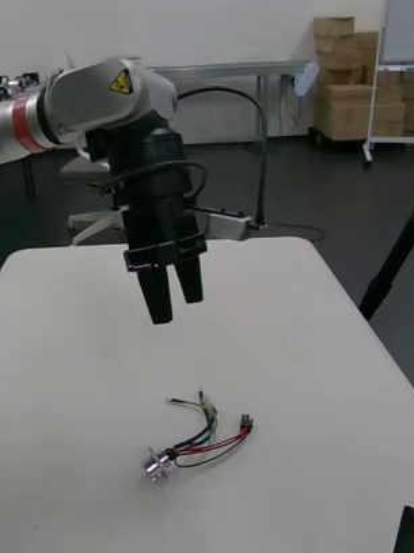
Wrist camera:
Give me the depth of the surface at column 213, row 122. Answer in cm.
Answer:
It's roughly 538.2 centimeters from the lens.
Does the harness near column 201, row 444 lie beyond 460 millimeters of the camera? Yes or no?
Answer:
yes
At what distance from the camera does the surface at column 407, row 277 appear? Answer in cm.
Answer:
About 287.0 centimeters.
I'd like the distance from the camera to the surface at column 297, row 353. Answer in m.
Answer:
Depth: 0.892 meters.
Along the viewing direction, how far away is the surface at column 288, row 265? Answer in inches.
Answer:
About 47.1 inches.
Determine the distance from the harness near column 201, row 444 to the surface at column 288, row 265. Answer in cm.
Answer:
Roughly 58.4 centimeters.
